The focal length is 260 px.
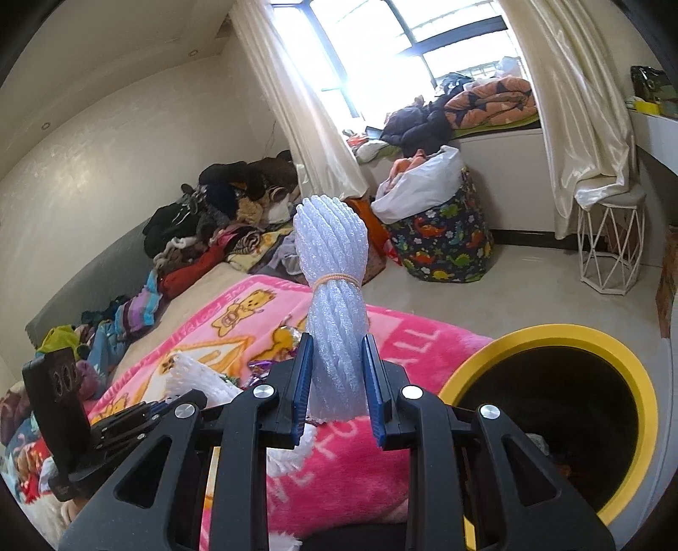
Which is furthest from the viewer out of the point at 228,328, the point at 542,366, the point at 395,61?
the point at 395,61

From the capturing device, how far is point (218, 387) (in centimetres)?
18.4

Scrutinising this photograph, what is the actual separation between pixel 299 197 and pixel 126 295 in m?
1.679

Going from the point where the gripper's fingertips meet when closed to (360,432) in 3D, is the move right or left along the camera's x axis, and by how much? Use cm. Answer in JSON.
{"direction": "right", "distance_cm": 2.6}

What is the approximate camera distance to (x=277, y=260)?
170.2cm

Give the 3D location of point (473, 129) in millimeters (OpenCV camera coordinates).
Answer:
(697, -755, 1040)

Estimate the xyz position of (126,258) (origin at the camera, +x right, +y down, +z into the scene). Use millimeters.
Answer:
(-1818, -165, 1690)

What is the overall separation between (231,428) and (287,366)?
38mm

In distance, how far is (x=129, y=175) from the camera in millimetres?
1698

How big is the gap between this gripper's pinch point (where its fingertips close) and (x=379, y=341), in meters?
0.285

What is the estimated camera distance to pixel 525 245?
1176 mm

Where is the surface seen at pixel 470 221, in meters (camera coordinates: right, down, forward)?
(0.602, -0.257, 1.056)

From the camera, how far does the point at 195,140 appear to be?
204.9 centimetres

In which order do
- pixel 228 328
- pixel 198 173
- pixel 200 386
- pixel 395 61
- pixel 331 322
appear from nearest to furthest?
1. pixel 331 322
2. pixel 200 386
3. pixel 228 328
4. pixel 395 61
5. pixel 198 173

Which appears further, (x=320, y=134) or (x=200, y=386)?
(x=320, y=134)

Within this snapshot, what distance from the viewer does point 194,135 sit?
203.8 cm

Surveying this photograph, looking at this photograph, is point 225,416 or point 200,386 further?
point 200,386

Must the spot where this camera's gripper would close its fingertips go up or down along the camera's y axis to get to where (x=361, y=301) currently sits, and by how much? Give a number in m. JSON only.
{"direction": "up", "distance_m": 0.024}

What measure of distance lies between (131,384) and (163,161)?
2.195 metres

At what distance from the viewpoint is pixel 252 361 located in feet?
1.490

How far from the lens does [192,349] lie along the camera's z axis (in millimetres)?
640

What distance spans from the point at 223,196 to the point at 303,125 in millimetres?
749

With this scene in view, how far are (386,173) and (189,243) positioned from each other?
4.770 feet

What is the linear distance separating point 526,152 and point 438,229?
62.3 centimetres

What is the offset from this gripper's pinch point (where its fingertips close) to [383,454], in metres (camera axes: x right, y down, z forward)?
(0.050, 0.164, 0.112)

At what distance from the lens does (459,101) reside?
1020 millimetres

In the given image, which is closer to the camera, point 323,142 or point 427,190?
point 427,190
